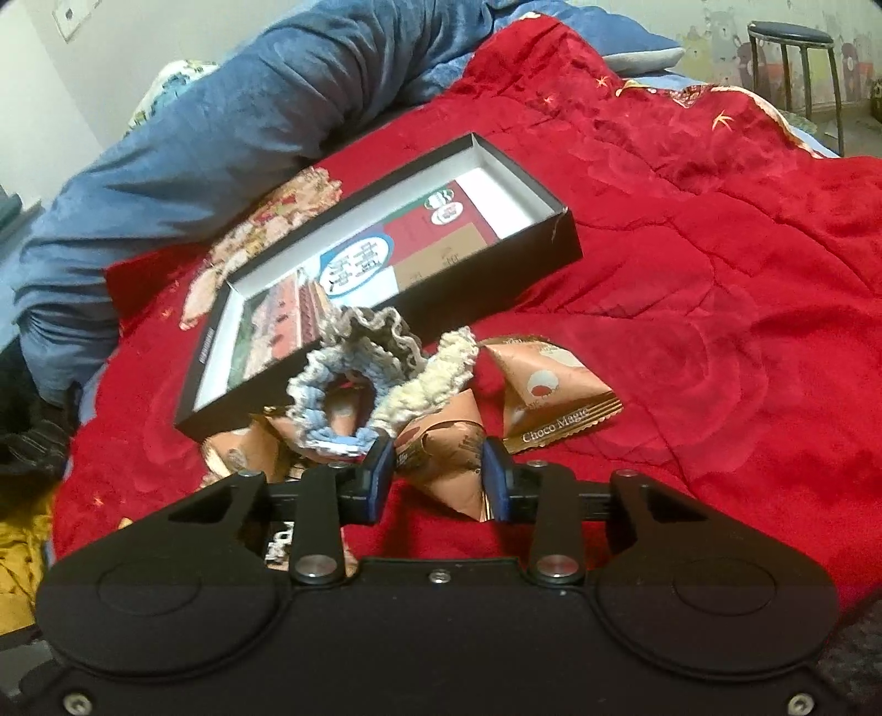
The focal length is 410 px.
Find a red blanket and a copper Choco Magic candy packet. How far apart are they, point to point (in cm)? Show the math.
Red blanket: pixel (721, 299), depth ≈ 18.1 cm
Copper Choco Magic candy packet: pixel (555, 399), depth ≈ 17.2 cm
Gap in the image plane ≈ 11.1 cm
Depth gap = 18.1 - 17.2 = 0.9 cm
Distance = √(gap in the image plane² + depth gap²) = √(11.1² + 0.9²) = 11.1 cm
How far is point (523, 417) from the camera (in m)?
0.180
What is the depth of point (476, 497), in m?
0.139
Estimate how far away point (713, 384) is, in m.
0.158
